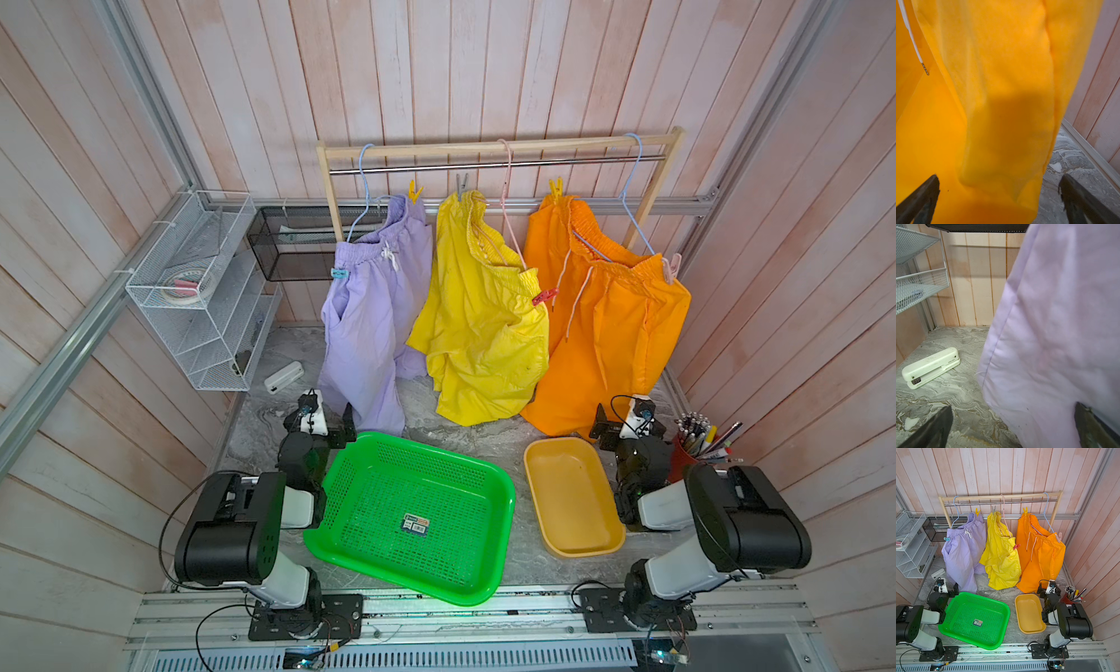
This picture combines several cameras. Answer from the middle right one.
How wide must the gripper open to fit around the white stapler at (932, 365)? Reply in plain English. -> Roughly 4.5 centimetres.
What's the z-distance of the white stapler at (932, 365) from the camera? Reply in plain English. -> About 25.8 centimetres from the camera.
